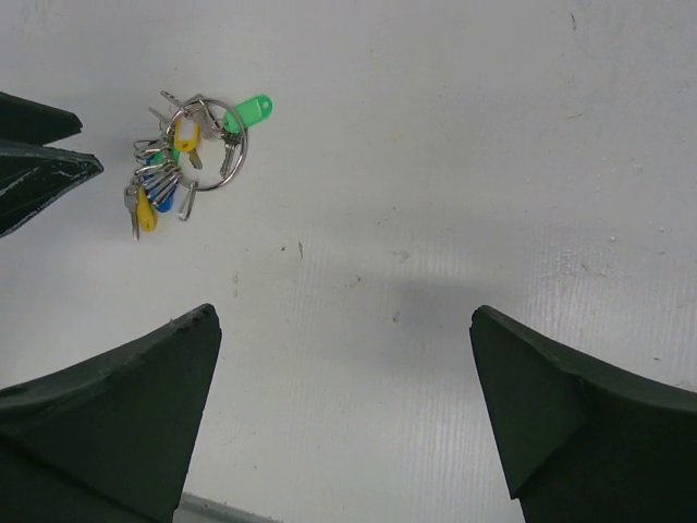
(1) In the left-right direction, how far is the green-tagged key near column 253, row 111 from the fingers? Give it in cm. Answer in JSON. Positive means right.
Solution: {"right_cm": -8.5}
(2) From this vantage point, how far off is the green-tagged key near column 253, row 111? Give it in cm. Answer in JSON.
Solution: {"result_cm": 37.4}
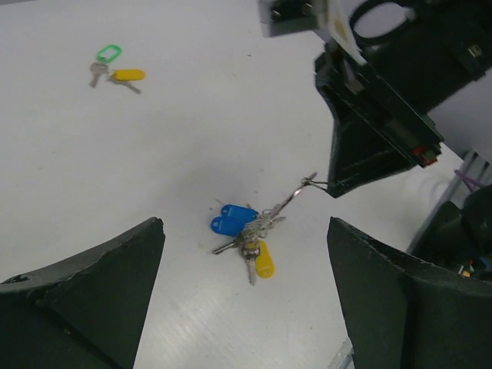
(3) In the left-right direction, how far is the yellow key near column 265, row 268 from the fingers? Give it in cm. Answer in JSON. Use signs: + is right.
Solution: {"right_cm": 2.3}
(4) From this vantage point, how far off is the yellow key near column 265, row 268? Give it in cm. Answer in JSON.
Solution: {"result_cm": 37.2}
